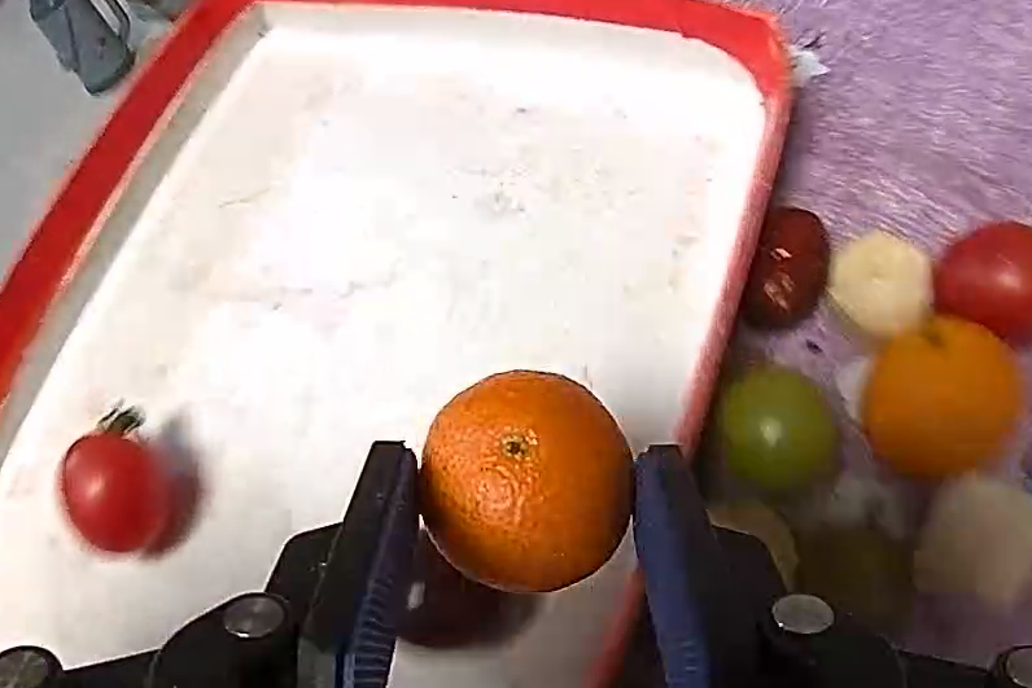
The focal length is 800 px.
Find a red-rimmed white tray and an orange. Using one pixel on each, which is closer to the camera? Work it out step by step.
Red-rimmed white tray: at (366, 191), depth ≈ 23.6 cm
Orange: at (524, 465), depth ≈ 11.6 cm
Compare the depths: 11.6 < 23.6
Closer: orange
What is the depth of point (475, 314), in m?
0.206
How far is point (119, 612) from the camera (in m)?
0.179
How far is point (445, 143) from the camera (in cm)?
23.9
